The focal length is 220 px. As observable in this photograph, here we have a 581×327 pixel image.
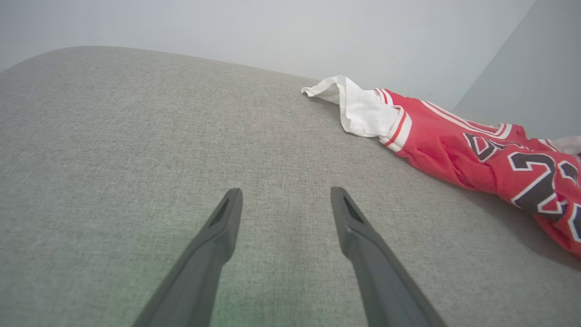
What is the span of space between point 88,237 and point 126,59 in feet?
0.857

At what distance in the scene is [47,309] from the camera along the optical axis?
0.103 metres

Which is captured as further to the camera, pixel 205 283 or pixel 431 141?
pixel 431 141

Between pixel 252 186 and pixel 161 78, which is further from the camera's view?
pixel 161 78

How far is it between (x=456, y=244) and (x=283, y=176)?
0.145 metres

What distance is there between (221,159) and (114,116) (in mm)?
113

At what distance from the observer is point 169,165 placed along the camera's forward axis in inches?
6.74

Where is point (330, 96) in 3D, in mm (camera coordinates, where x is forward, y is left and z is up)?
(283, -53, 77)

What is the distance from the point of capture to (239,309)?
4.71 inches

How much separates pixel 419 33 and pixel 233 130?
0.485m

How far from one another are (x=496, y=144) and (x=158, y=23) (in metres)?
0.562

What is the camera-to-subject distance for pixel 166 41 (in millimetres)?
442

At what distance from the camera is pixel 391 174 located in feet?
0.679

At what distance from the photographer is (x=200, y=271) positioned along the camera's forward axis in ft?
0.208

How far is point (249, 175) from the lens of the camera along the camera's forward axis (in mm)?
177

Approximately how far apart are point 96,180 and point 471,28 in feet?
2.260

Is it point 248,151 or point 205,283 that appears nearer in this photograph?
point 205,283

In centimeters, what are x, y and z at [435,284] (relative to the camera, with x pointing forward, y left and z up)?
(14.5, -9.8, -8.6)

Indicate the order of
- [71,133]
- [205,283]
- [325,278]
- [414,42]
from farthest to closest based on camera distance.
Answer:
[414,42]
[71,133]
[325,278]
[205,283]

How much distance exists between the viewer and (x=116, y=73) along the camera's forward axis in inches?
10.25

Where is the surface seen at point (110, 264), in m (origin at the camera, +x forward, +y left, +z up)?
(0.121, 0.100, -0.060)

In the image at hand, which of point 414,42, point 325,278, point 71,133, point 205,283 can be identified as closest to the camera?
point 205,283

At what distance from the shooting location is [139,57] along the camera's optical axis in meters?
0.302
